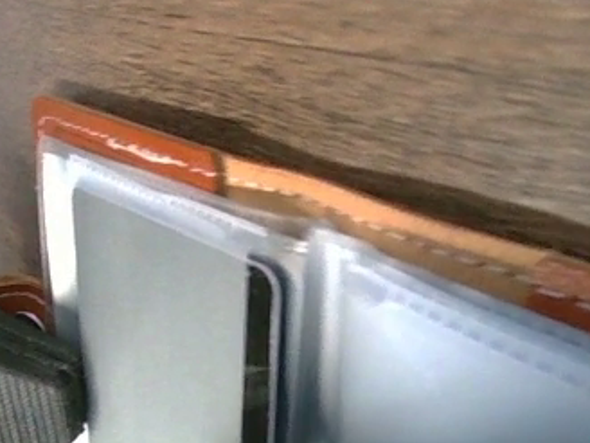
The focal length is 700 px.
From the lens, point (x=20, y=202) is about 15.3 cm away.
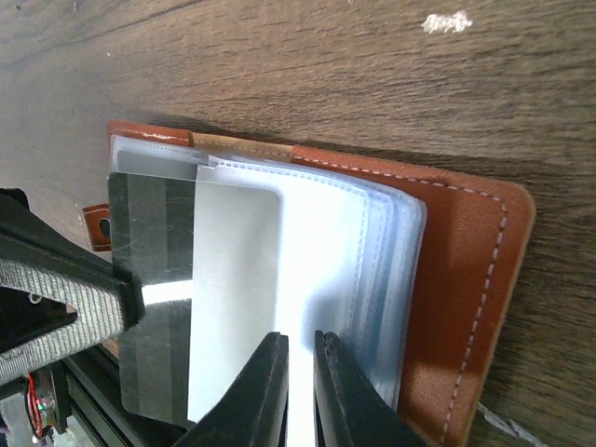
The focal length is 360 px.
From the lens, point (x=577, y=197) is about 6.2 cm away.
